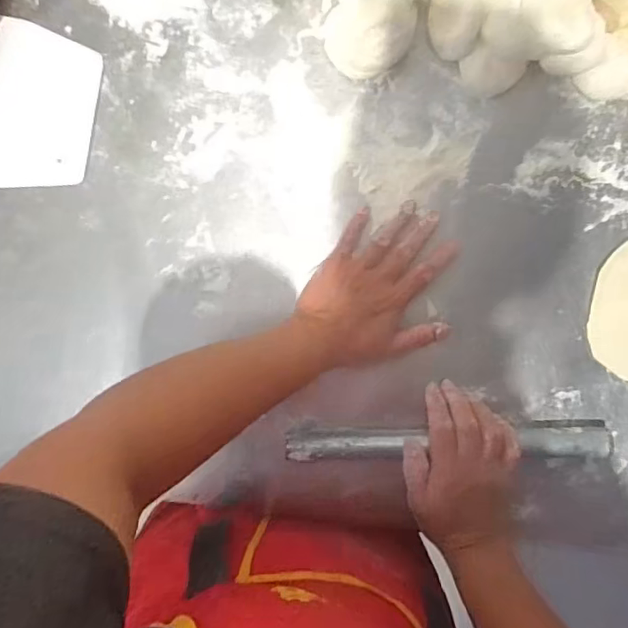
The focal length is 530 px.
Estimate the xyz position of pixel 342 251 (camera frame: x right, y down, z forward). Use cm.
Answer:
(2.7, -5.6, 46.8)

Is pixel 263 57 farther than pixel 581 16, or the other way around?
pixel 263 57

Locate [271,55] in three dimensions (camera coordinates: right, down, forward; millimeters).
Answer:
(-38, -239, 486)

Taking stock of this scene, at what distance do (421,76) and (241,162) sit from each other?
0.607 ft

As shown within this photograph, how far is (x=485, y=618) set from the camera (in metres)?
0.43

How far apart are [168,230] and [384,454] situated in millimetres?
286

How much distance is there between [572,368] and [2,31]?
61.2 cm

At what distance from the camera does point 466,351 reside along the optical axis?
498 millimetres

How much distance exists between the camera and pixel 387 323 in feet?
1.55

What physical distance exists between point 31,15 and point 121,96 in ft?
0.36

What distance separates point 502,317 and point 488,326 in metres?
0.02

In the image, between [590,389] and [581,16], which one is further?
[590,389]

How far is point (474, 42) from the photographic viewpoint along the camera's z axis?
1.446ft

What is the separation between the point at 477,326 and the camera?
0.50 meters

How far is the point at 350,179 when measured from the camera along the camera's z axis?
0.49 meters

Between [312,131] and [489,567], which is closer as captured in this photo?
[489,567]

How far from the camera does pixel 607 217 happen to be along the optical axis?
46.7 centimetres

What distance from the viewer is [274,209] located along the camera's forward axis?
49.7 centimetres

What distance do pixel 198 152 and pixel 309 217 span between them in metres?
0.12

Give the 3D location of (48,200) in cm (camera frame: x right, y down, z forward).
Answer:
(-24.5, -10.8, 52.4)

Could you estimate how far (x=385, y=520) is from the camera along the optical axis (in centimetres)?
54.4
